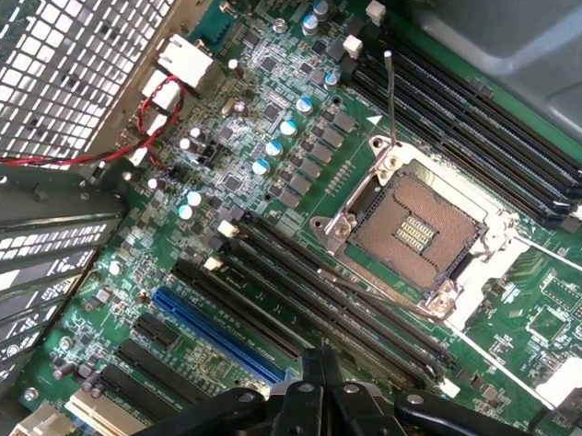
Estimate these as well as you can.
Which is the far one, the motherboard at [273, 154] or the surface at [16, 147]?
the motherboard at [273, 154]
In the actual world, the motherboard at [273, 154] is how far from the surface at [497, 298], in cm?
15.2 cm
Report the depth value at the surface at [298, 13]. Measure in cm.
20.3 cm
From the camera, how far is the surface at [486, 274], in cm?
19.5 cm
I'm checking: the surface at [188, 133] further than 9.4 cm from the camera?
yep
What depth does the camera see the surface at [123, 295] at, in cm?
22.0 cm
